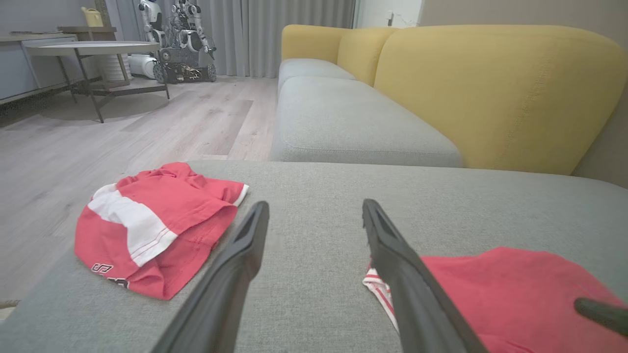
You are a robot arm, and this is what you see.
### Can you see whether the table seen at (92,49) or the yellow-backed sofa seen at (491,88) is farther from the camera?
The table.

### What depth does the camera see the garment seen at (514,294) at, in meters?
Roughly 0.205 meters.

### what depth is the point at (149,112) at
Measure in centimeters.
Roughly 184.9 centimeters.

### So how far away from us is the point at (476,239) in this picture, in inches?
Roughly 11.8 inches.

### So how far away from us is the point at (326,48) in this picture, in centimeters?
Roughly 264.8 centimeters.

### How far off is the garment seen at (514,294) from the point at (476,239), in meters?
Roughly 0.103 meters.

